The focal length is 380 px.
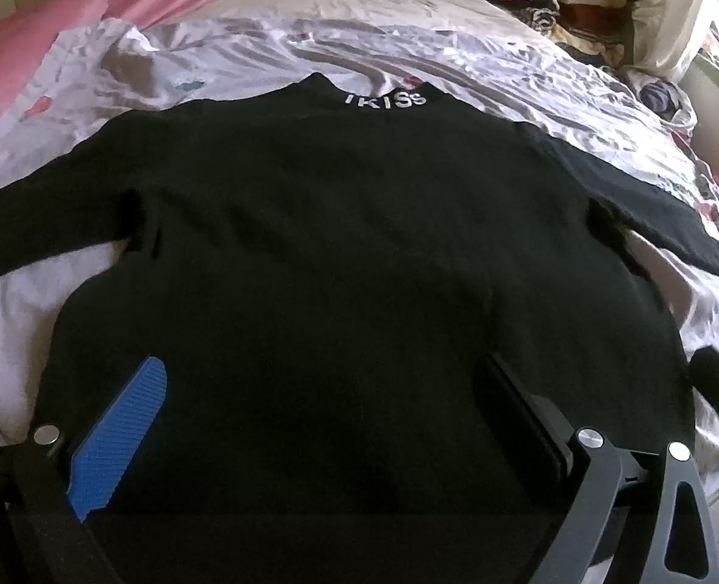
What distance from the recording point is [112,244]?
22.3 cm

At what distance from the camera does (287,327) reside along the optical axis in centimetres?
19.1

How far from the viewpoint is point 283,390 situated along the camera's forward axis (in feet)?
0.57

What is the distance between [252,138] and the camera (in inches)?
11.49

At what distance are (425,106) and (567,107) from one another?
311mm

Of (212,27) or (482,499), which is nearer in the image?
(482,499)

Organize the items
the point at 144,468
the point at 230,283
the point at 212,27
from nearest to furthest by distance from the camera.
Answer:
the point at 144,468
the point at 230,283
the point at 212,27

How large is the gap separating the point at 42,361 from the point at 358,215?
0.749 ft

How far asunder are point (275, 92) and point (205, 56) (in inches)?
7.62

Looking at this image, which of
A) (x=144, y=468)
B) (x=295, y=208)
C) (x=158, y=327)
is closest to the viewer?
(x=144, y=468)

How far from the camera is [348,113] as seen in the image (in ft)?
1.09

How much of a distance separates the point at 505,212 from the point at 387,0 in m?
1.05

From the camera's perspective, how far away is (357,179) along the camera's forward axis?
272 mm

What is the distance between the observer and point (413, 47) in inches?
21.44

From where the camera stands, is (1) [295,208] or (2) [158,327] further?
(1) [295,208]

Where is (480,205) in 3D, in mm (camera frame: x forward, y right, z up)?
(283, 98, 66)

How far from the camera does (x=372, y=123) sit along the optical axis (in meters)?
0.33

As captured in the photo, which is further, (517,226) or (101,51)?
(101,51)

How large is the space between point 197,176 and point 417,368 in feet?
0.69

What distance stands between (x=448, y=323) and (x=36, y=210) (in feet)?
1.09

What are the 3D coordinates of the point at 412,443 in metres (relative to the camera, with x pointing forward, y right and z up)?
(0.172, 0.027, -0.074)

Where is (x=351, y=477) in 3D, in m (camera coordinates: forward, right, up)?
(0.160, -0.002, -0.087)

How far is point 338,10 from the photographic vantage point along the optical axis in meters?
0.76
